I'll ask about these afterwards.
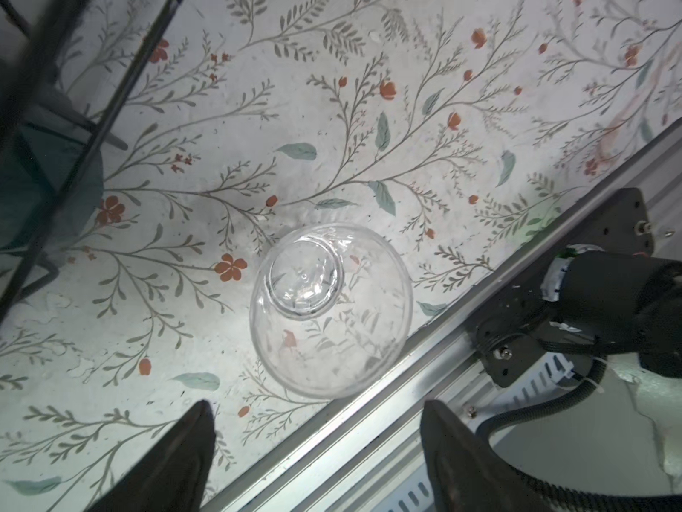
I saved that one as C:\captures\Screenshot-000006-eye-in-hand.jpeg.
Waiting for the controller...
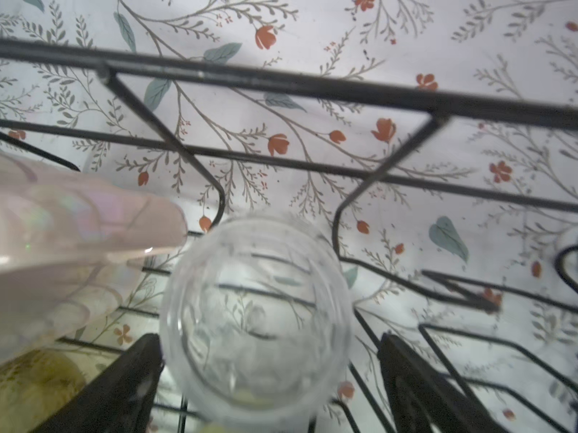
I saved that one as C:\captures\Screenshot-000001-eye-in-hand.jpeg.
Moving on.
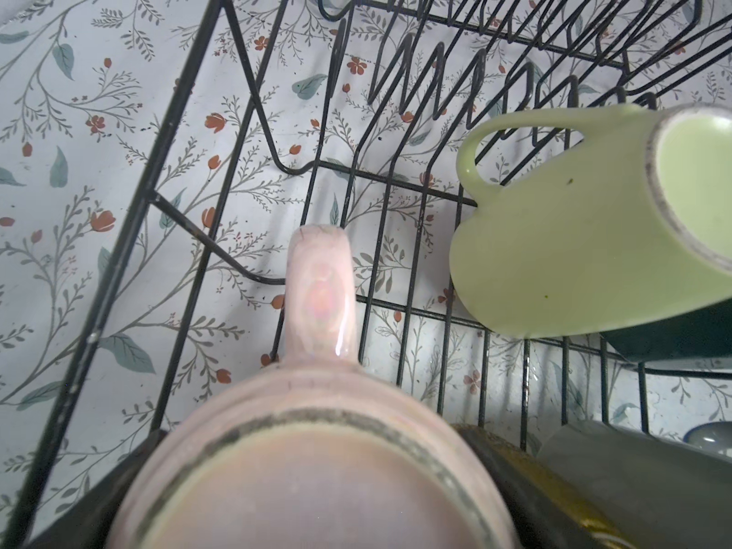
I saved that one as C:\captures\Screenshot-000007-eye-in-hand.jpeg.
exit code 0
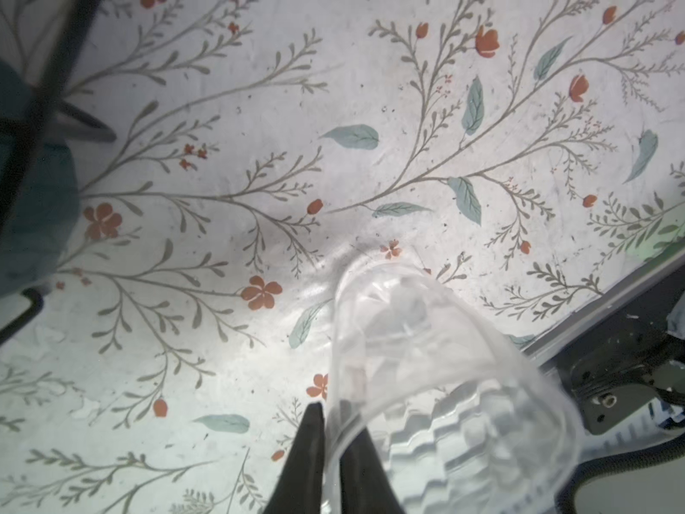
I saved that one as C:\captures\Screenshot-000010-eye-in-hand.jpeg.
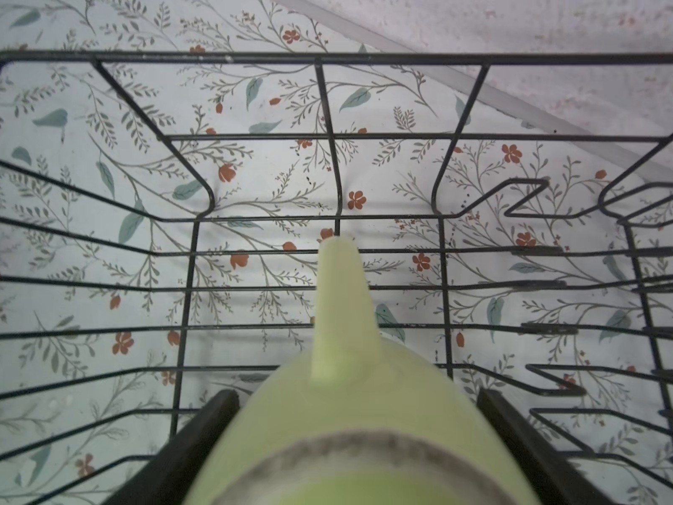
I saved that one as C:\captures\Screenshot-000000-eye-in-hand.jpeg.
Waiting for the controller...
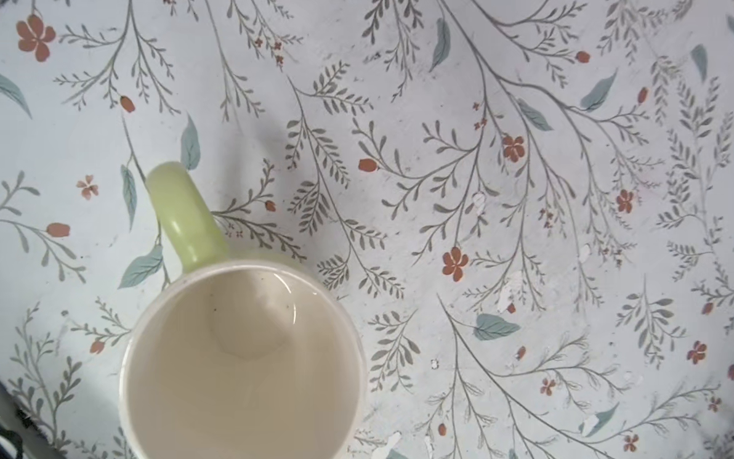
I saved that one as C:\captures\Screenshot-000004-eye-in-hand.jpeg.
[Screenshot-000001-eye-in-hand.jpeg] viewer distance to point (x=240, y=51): 17 cm
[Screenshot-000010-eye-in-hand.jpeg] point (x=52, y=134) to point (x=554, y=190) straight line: 24 cm
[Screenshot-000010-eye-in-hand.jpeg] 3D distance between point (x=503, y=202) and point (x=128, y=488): 25 cm
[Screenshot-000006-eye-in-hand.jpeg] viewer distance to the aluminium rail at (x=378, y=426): 23 cm
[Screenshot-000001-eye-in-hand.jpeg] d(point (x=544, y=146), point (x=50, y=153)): 35 cm
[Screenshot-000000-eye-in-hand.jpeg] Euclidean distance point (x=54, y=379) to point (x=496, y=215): 37 cm
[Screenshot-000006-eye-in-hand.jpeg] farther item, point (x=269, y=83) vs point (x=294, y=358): Point (x=294, y=358)
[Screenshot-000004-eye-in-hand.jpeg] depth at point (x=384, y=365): 26 cm
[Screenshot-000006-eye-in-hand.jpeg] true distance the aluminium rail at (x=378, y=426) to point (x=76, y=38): 30 cm
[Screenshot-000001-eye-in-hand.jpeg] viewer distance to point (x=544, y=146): 17 cm
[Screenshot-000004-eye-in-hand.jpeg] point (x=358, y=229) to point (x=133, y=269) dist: 13 cm
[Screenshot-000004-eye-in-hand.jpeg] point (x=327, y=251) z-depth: 24 cm
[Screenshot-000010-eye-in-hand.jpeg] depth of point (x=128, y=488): 15 cm
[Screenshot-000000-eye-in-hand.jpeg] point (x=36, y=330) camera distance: 24 cm
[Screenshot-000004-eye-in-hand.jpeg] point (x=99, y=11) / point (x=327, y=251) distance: 16 cm
